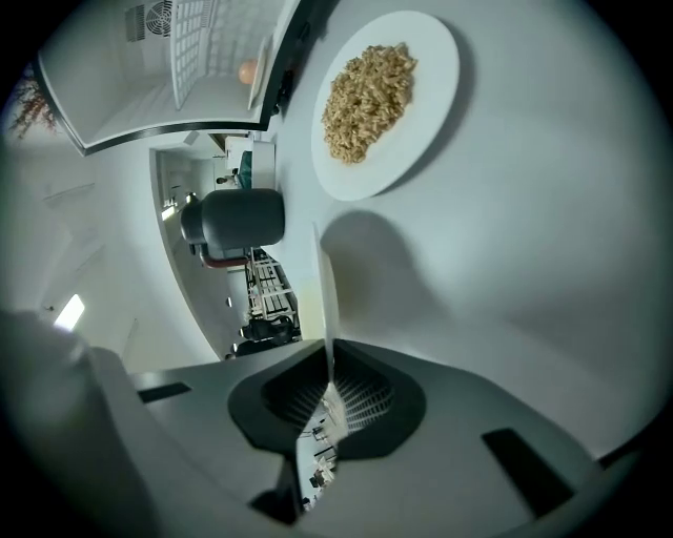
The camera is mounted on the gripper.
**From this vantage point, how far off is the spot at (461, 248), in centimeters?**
6.3 cm.

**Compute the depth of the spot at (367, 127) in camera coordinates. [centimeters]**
7.9 cm.

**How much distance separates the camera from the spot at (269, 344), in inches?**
103.7 in.

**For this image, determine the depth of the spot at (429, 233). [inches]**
3.0 in.

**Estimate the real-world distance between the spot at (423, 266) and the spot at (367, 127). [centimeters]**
9.1 cm.

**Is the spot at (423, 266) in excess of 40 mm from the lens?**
Yes.

